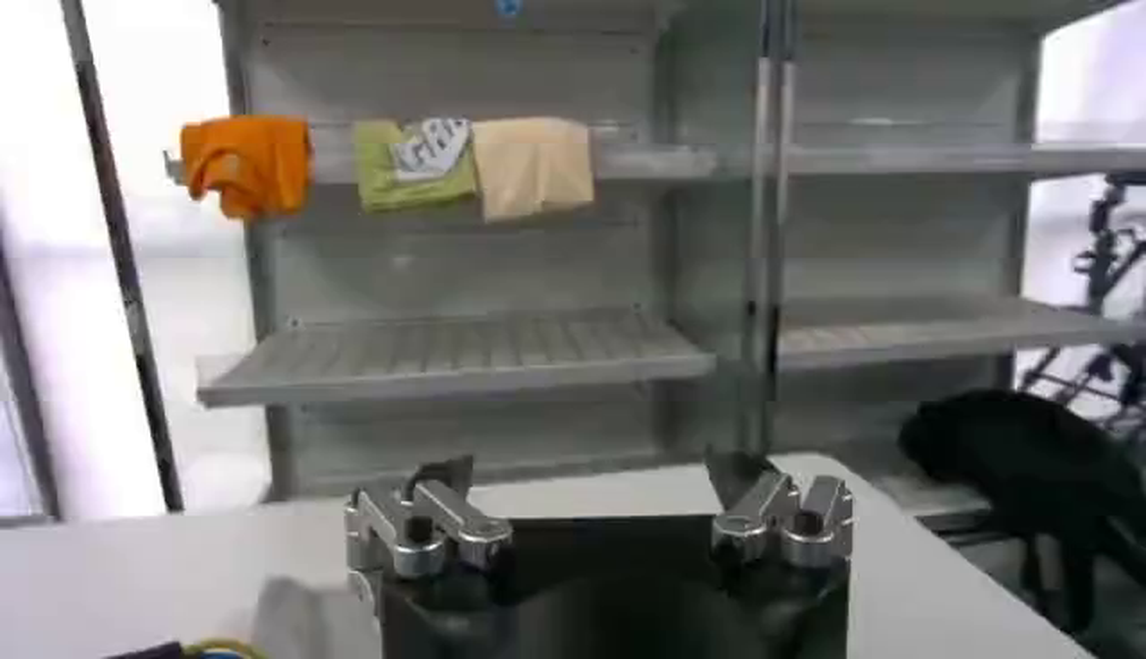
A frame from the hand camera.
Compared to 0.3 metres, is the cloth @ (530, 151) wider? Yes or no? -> No
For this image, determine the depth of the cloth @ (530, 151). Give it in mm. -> 982 millimetres
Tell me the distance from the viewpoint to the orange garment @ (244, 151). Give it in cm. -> 90.5 centimetres
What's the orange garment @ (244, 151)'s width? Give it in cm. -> 18.5 centimetres
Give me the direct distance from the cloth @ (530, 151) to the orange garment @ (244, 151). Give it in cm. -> 44.2 centimetres
